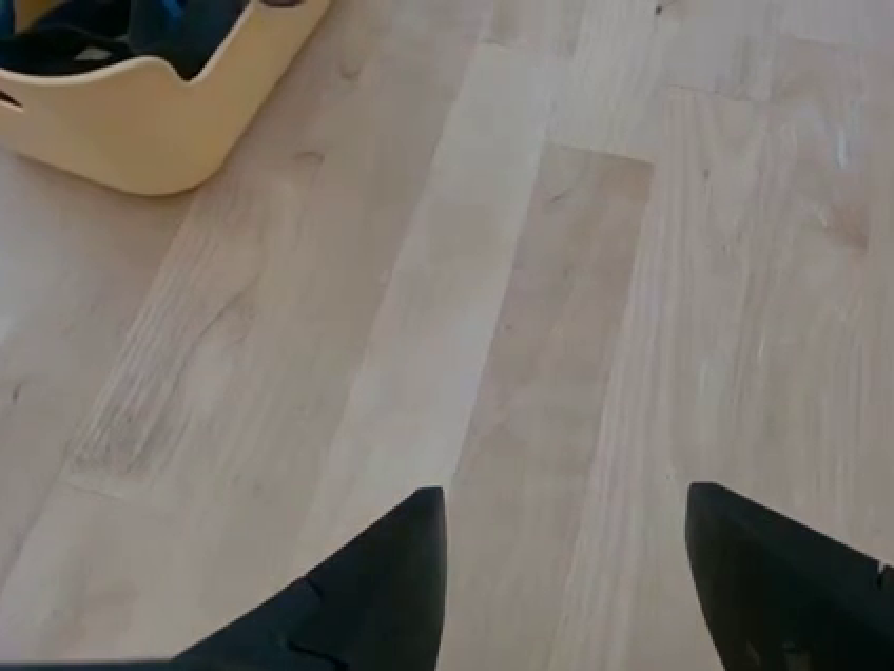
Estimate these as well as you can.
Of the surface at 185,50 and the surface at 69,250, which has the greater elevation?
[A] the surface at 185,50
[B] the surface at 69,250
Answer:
A
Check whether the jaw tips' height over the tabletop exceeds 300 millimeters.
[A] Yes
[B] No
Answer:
B
